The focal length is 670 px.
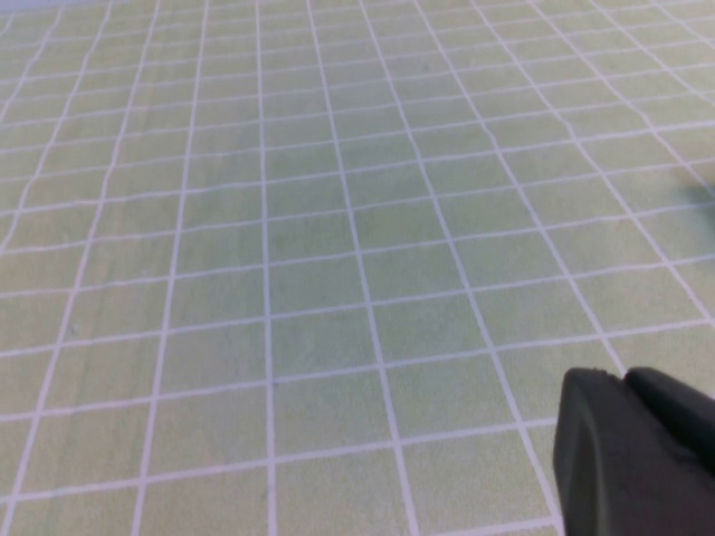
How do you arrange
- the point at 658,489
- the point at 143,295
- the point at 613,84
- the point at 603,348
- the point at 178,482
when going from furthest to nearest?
the point at 613,84
the point at 143,295
the point at 603,348
the point at 178,482
the point at 658,489

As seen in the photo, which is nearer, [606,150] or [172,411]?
[172,411]

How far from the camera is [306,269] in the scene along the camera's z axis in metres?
0.355

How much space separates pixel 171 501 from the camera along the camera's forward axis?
256mm

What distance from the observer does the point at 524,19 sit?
589 millimetres

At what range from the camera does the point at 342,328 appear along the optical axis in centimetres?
31.8

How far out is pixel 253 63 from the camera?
0.567m

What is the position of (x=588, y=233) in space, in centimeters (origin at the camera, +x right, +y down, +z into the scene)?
(12.3, -2.2, 35.5)

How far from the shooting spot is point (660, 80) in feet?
1.567

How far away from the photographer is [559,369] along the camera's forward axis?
0.946ft

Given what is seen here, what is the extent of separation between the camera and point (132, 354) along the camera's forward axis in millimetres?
318

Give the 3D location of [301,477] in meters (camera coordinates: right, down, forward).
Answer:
(-0.020, 0.077, 0.259)

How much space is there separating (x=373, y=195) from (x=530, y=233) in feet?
0.313

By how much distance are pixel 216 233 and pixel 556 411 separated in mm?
211

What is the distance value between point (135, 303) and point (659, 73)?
0.394 metres

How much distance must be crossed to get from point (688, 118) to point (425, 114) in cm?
16.9

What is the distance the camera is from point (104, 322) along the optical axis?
336 mm

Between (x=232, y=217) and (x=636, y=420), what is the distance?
1.078 feet

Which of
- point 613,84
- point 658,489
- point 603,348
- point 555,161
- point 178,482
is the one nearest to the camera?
point 658,489

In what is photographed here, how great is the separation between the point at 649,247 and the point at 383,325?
14.2 centimetres

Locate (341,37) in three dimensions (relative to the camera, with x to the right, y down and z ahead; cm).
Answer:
(-1.1, -21.0, 59.4)

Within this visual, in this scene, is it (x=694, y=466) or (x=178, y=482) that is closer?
(x=694, y=466)
